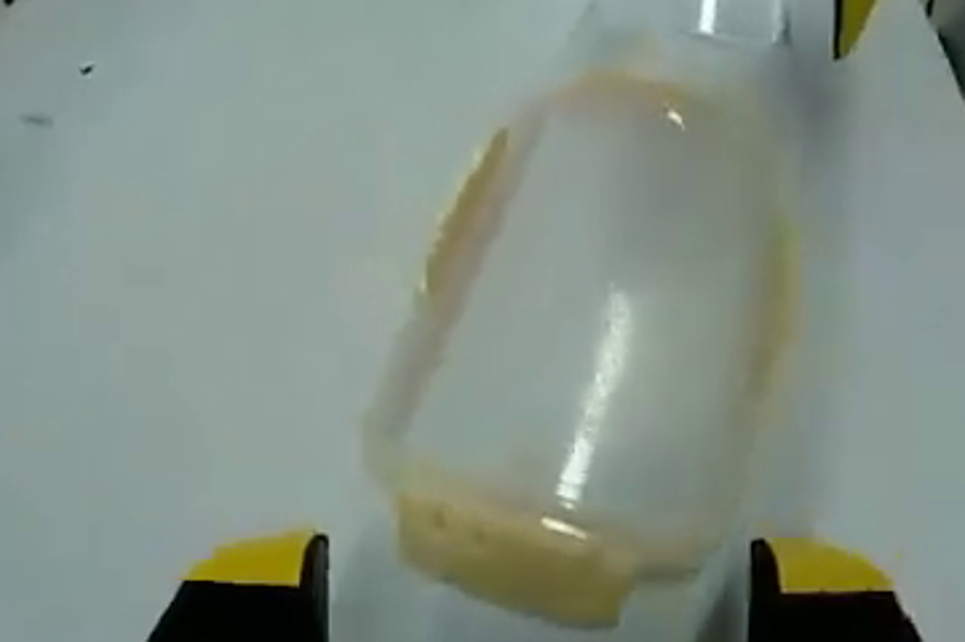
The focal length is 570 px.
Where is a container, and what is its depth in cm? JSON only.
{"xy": [568, 413], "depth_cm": 16.5}
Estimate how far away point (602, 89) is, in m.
0.248
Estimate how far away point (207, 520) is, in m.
0.145
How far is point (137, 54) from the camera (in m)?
0.312
